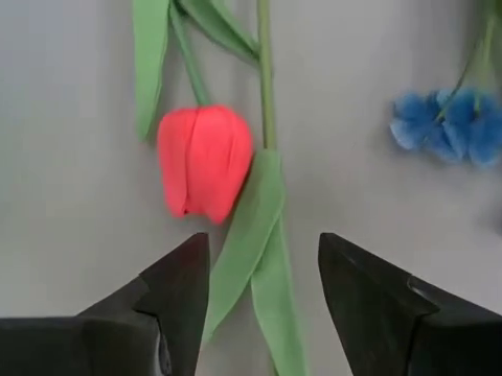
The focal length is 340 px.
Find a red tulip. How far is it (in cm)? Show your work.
Location: (204, 162)
Edges: (204, 106), (204, 215)
Size in the image = 215 - 106 = 109 px
Real size ≈ 4.2 cm
Depth = focal length · real size / size in the image = 340 · 4.2 / 109 = 13.1 cm
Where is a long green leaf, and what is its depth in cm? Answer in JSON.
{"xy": [251, 235], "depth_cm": 13.8}
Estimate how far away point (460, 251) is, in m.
0.154
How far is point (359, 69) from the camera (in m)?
0.155
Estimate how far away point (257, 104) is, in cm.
15.1
